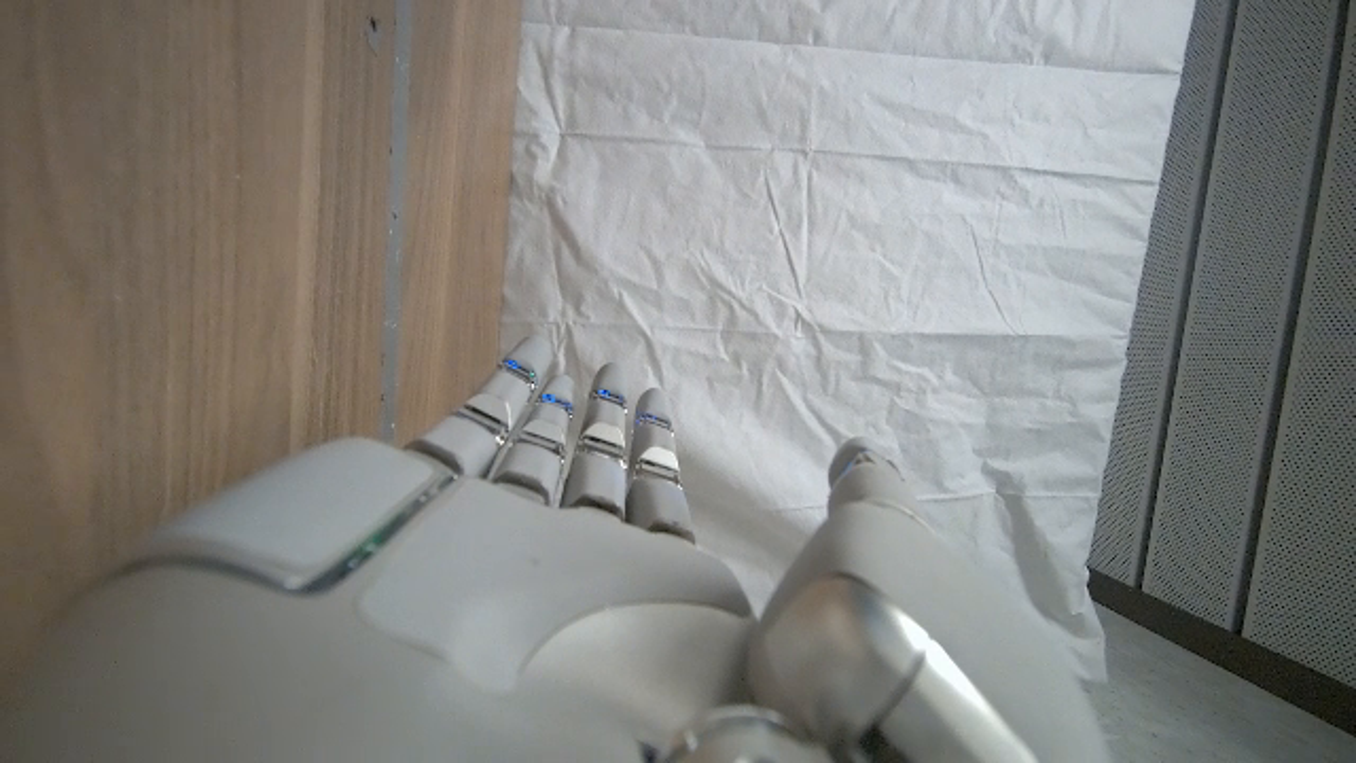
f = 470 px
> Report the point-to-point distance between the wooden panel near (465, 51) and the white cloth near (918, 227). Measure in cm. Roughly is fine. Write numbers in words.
fifty-three centimetres
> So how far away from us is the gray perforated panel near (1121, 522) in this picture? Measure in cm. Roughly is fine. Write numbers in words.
one hundred twenty-nine centimetres
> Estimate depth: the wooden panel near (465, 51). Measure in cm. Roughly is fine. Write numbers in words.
thirty-seven centimetres
